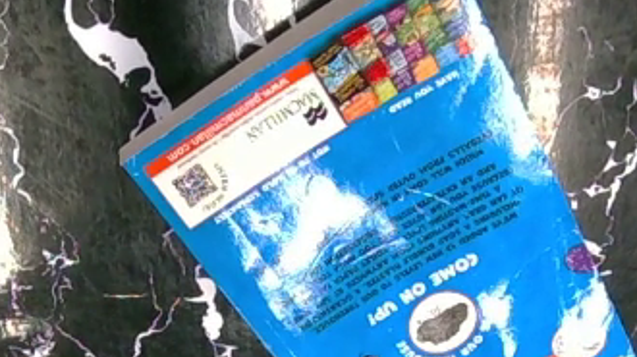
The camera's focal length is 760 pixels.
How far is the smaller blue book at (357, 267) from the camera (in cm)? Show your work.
Real size ≈ 12.8 cm
Endpoints: (259, 335), (539, 143)
Size in pixels = √((539 − 259)² + (335 − 143)²) = 340 px
Depth = focal length × real size ÷ size in pixels = 760 × 12.8 ÷ 340 = 28.6 cm
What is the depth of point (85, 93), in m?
0.264
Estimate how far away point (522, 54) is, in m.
0.295
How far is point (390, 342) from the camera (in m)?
0.311
